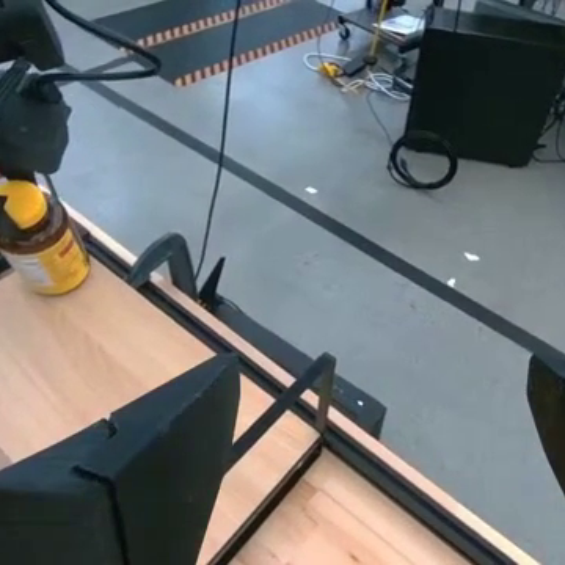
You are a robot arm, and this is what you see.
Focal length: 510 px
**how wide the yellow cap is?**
~3.7 cm

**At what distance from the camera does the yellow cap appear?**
~48.3 cm

